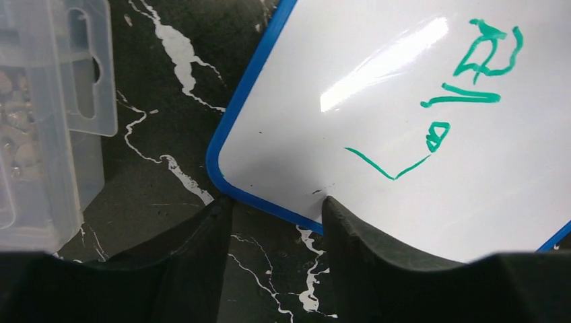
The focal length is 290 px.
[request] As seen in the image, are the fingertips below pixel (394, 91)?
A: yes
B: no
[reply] A
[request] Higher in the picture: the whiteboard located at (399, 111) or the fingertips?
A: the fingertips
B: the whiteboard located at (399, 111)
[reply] B
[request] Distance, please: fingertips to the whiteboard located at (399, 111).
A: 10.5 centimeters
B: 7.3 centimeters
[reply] B
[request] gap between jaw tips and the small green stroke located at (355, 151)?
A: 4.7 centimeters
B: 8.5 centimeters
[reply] A
